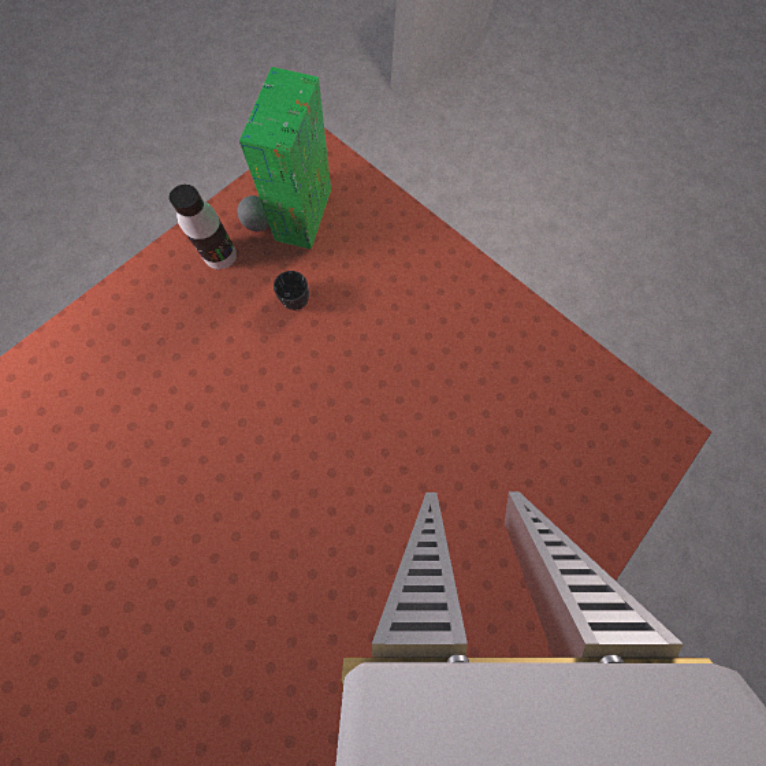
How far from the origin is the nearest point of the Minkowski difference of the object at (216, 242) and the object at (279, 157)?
2.0 in
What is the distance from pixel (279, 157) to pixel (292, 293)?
6.1 in
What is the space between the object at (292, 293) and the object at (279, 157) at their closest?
2.1 in
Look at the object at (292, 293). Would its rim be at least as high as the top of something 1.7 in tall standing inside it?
no
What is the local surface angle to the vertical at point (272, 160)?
0 deg
